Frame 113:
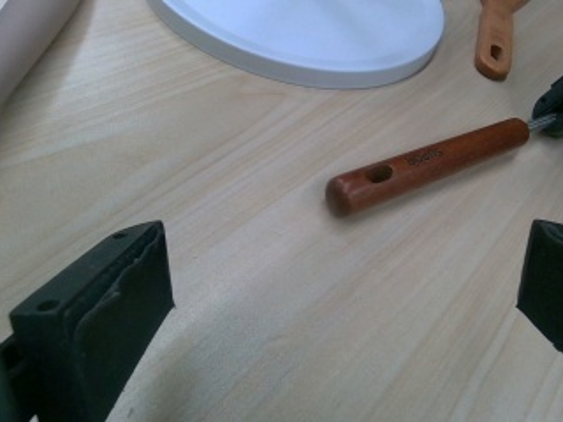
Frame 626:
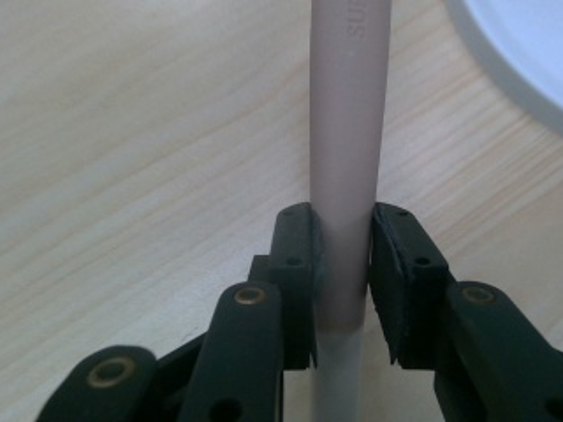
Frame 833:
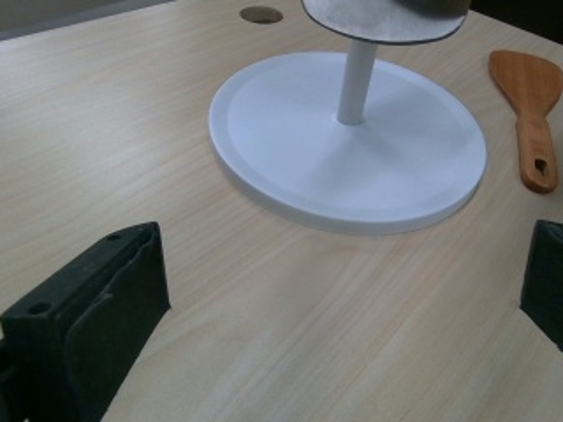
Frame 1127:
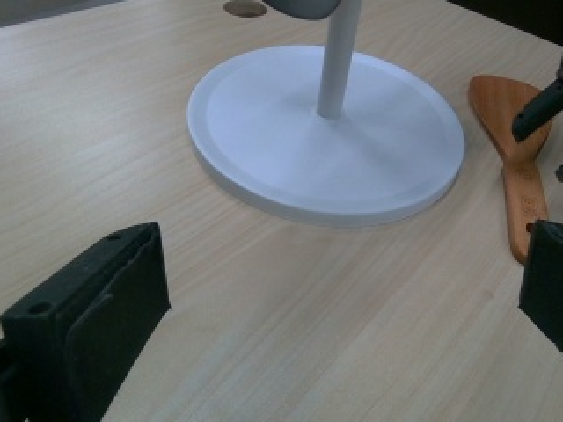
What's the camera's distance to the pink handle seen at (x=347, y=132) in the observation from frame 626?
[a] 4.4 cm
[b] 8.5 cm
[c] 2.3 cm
b
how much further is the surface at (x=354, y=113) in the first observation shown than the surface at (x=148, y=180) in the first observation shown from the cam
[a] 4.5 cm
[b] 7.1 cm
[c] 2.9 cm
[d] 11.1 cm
a
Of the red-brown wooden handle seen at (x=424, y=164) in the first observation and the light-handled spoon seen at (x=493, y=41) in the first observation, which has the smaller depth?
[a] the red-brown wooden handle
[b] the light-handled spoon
a
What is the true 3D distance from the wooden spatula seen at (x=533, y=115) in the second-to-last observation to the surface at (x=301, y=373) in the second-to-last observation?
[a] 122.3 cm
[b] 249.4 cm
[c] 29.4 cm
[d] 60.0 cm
c
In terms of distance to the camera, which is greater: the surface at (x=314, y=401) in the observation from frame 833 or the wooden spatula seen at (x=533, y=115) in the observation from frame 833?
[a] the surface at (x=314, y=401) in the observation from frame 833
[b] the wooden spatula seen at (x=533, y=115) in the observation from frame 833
b
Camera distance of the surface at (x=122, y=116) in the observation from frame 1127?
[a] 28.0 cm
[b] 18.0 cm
a
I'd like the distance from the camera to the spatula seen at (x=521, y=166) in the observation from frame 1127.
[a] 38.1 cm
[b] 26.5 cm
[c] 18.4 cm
b
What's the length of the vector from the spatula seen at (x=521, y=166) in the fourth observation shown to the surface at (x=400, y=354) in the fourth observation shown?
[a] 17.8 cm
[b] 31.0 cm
a
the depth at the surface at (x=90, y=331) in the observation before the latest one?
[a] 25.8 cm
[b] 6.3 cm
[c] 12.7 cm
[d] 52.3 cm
b
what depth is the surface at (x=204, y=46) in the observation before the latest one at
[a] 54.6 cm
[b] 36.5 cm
b
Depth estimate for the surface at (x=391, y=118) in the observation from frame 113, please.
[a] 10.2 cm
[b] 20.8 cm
b
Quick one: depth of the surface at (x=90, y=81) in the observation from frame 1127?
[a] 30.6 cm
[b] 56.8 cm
a
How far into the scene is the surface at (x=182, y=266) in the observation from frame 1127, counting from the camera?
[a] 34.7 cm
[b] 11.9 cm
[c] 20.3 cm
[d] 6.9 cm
c
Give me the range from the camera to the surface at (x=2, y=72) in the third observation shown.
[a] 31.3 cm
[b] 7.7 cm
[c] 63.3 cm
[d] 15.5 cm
a
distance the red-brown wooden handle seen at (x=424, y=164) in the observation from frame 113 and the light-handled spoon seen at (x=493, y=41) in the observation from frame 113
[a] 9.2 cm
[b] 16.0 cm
b
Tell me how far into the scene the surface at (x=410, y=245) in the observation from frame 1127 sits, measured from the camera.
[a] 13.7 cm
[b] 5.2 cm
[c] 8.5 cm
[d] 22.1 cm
d
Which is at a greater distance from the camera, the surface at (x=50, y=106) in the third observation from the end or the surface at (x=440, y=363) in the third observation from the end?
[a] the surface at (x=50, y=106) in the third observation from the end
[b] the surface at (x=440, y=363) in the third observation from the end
a
